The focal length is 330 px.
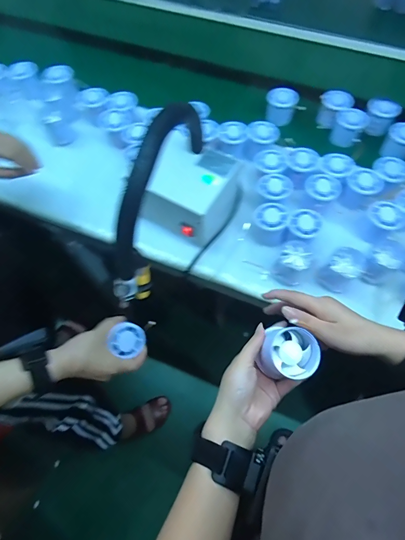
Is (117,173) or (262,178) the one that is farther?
(117,173)

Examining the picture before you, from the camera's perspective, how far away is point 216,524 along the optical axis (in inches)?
10.66

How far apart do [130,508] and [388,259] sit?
114.3cm

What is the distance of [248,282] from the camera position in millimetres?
569

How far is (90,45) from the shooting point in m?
0.88

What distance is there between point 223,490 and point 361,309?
36.6 cm

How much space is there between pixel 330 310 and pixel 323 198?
0.917 ft

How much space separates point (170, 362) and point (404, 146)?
3.101 ft

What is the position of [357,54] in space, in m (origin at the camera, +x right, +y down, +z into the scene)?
(0.406, -0.563, 0.854)

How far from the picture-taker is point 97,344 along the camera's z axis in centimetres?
48.2

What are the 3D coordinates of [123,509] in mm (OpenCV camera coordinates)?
(-265, 800, 1092)

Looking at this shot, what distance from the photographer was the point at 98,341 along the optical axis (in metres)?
0.48

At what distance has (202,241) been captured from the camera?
0.58 metres

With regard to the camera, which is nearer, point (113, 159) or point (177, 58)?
point (113, 159)

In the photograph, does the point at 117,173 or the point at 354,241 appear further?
the point at 117,173

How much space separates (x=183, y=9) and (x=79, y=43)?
31.7 centimetres

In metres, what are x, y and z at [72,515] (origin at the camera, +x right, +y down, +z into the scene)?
(-0.422, 0.801, 1.063)

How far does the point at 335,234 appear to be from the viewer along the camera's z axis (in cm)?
60.5

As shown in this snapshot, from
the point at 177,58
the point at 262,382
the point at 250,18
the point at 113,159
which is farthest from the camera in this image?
the point at 250,18

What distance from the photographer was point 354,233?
592 mm

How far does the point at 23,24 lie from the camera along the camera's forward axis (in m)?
0.87

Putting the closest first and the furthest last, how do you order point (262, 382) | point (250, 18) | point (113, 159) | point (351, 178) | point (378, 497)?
point (378, 497) < point (262, 382) < point (351, 178) < point (113, 159) < point (250, 18)

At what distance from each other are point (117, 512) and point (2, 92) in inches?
49.99
